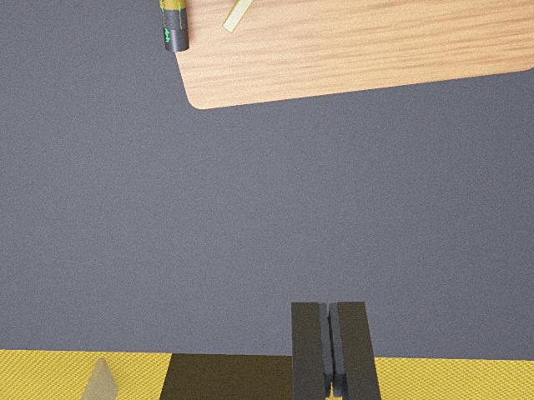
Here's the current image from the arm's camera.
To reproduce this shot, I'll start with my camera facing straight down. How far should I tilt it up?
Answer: about 36 deg
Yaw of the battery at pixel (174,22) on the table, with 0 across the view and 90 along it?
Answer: about 89 deg
